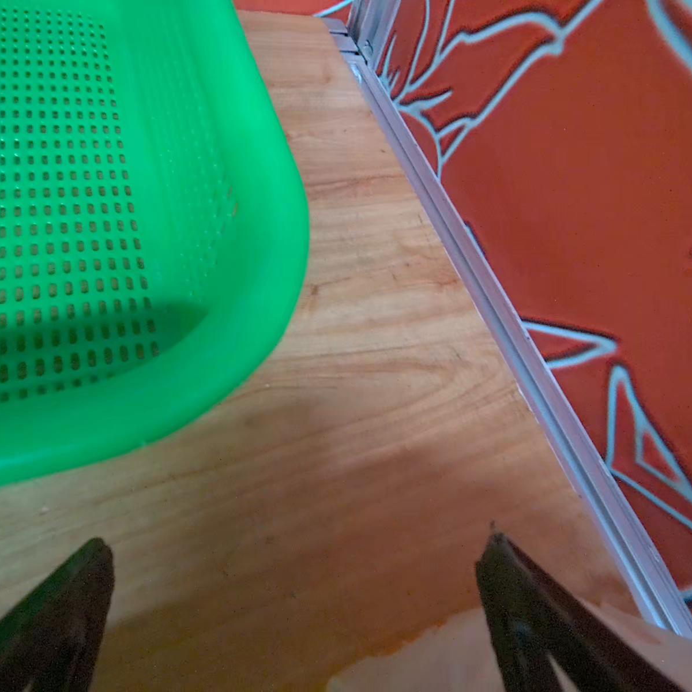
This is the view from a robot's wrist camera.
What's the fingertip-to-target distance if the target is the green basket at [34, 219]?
19.6cm
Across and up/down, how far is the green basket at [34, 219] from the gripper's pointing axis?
13.4cm to the left and 5.0cm up
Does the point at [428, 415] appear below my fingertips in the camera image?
no
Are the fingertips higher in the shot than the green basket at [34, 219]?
no
